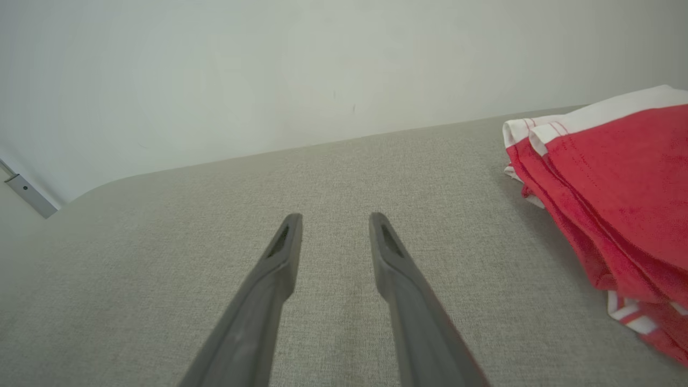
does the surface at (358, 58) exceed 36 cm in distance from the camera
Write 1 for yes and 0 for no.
1
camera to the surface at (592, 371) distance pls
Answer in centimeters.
12.5 cm.
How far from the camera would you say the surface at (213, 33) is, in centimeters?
48.3 cm.
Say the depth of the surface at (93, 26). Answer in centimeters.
49.8 cm.
